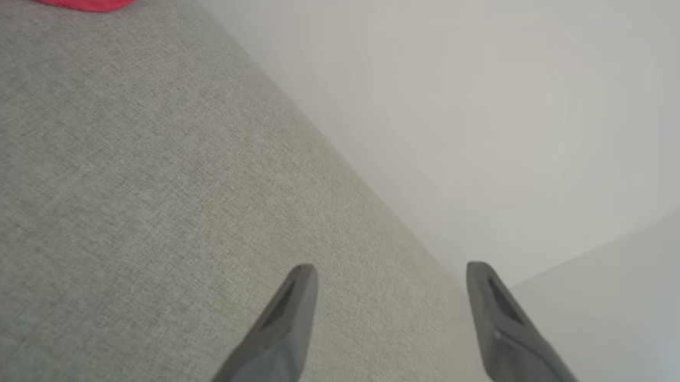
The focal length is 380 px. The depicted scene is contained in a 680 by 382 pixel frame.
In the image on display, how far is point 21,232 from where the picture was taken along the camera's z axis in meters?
0.161

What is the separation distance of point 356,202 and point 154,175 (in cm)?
18.5

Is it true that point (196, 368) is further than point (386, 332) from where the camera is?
No

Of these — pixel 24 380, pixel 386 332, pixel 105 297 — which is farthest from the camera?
pixel 386 332

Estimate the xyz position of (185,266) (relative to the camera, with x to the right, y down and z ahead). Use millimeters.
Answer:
(-76, 38, 200)

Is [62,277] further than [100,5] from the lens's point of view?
No

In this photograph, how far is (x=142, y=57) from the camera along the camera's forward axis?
0.260 meters

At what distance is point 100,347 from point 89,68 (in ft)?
0.490

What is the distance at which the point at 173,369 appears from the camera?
17.1 centimetres

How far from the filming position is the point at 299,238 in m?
0.271

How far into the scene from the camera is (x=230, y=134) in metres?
0.279

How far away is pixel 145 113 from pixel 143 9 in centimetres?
10.2

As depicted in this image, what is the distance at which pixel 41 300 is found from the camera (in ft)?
0.504

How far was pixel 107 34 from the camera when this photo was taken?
0.248m

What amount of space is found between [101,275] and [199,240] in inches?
1.95

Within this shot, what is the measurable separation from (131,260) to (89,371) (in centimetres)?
4.9

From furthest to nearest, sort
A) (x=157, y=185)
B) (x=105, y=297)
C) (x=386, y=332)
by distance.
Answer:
(x=386, y=332)
(x=157, y=185)
(x=105, y=297)

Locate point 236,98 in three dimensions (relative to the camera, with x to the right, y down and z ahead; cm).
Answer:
(-7.8, -7.1, 31.1)

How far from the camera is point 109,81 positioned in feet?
0.752

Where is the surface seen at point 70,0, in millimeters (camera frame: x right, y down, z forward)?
(-151, -108, 236)

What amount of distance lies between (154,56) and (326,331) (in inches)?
8.34

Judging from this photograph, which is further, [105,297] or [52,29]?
[52,29]

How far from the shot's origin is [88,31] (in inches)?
9.37
